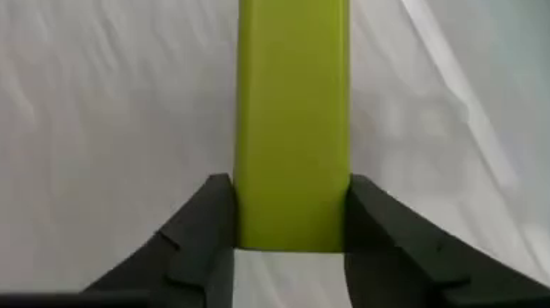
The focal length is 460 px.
In camera coordinates, the olive green block at (292, 73) has a depth of 10 centimeters.
Weighing point (185, 210) against point (205, 52) for camera distance, the nearer is point (185, 210).
From where the picture was taken, point (270, 2) is about 10 centimeters away.
In camera coordinates, point (7, 10) has a depth of 15 centimeters.
distance from point (185, 210) to the olive green block at (292, 73) is roughly 4 centimeters
In this image, the depth of point (477, 126) is roughly 15 centimeters.
